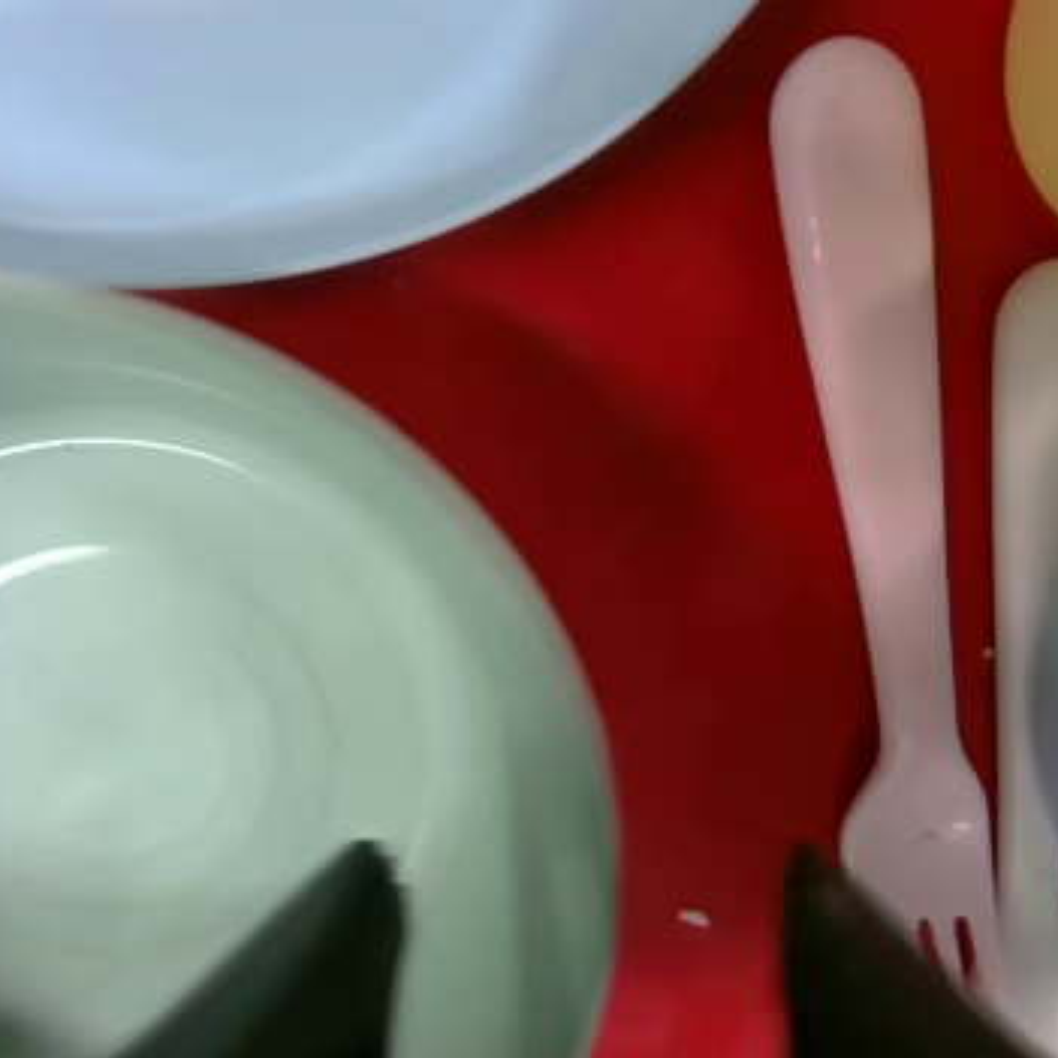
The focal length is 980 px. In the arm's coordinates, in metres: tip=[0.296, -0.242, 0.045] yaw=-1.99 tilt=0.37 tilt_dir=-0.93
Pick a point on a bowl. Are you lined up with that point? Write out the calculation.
Bowl: pixel (91, 634)
Where the gripper would land: (524, 736)
Error right in the image ~ -0.057 m
Error up in the image ~ 0.016 m
Image right, in the arm's axes = (cos(yaw), sin(yaw)) = (cos(-1.99), sin(-1.99)) = (-0.407, -0.913)
Image up, in the arm's axes = (-sin(yaw), cos(yaw)) = (0.913, -0.407)
Move = error right * image right + error up * image up = -0.057 * (-0.407, -0.913) + 0.016 * (0.913, -0.407) = (0.038, 0.046) m
Goal = tip + move = (0.296, -0.242) + (0.038, 0.046) = (0.334, -0.196) m
Length of the move = sqrt(0.038**2 + 0.046**2) = 0.060 m
Lined up (within 0.02 m)? 0.060 >= 0.02, so no
